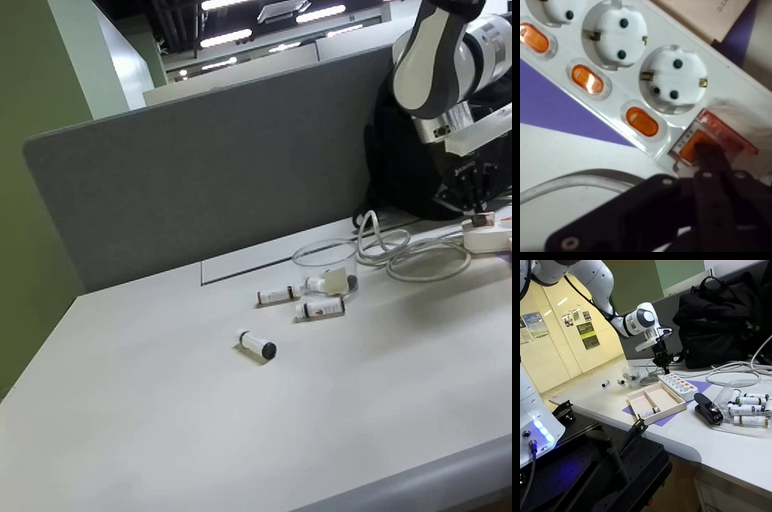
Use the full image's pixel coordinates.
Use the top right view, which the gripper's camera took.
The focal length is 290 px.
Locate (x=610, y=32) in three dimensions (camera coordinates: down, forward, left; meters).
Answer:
(-0.059, 0.183, 0.022)

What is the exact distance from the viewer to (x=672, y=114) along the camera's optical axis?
0.171m

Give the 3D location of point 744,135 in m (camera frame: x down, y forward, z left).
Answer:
(0.006, 0.160, -0.055)

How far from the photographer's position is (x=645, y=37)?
0.553ft

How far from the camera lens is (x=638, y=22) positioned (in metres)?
0.176

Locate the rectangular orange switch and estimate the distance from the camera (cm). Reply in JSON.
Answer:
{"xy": [690, 148], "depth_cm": 16.9}

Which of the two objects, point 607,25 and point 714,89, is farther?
point 607,25

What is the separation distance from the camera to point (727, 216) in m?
0.091

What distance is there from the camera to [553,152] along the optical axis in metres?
0.236

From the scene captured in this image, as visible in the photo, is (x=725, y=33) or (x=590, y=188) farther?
(x=590, y=188)

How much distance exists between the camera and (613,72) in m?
0.171

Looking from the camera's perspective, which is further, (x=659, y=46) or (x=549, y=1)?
(x=549, y=1)

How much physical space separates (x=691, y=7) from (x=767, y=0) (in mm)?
56

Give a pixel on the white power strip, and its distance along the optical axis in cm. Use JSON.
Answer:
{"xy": [623, 87], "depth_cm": 17.3}

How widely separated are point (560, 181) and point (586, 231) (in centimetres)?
15.1

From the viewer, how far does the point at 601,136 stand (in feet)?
0.733

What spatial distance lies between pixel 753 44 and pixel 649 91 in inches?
3.00

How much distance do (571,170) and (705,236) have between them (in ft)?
0.569

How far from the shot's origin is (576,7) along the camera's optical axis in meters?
0.184
